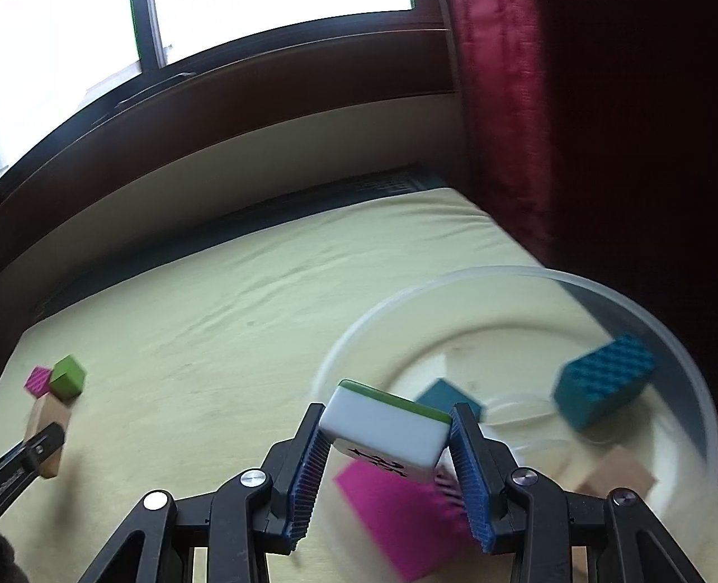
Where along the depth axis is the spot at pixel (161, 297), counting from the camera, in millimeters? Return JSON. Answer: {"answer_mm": 348}
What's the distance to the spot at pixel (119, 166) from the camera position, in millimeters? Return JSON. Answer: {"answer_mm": 410}
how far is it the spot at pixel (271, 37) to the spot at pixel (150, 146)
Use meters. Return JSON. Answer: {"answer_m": 0.252}
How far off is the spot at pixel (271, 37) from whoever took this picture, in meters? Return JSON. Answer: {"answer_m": 0.433}
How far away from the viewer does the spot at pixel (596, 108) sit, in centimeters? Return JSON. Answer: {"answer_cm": 24.8}
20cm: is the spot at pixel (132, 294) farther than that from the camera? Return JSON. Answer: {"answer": true}
